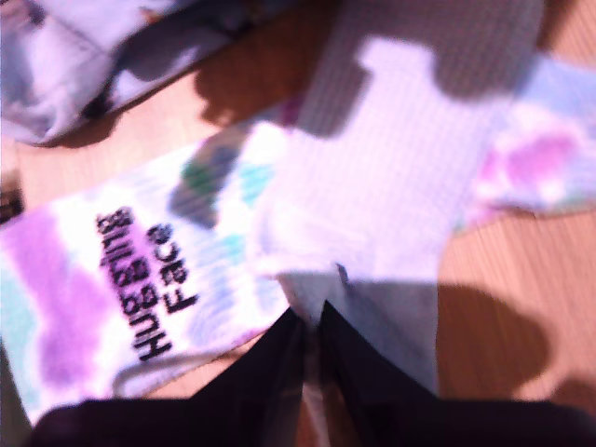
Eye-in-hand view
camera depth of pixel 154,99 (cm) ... 16.6
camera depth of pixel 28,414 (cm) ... 15.1
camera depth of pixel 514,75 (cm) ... 14.7
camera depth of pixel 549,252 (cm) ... 16.3
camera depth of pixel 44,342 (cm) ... 15.4
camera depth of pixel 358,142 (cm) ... 15.7
